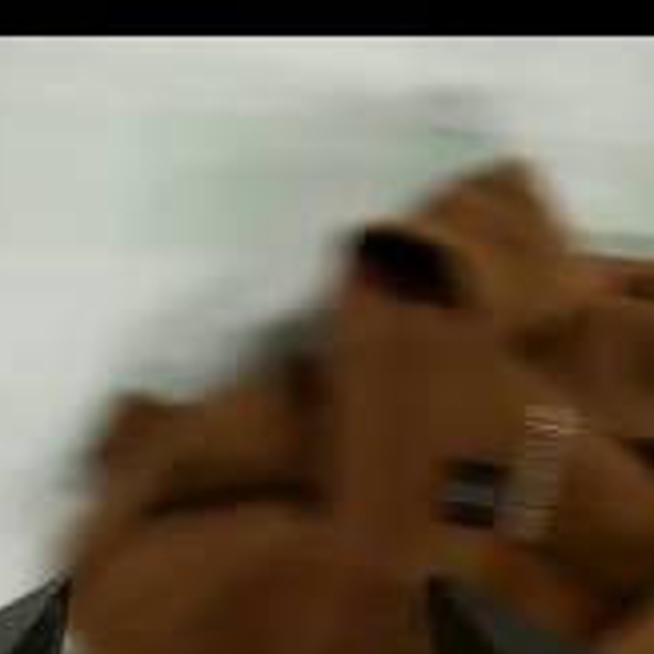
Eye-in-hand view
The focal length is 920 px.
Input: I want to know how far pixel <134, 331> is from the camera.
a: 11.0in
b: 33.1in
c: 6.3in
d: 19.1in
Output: a
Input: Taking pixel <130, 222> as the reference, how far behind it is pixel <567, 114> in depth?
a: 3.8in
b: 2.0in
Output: b
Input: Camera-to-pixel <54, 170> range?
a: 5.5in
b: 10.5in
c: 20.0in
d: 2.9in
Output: b
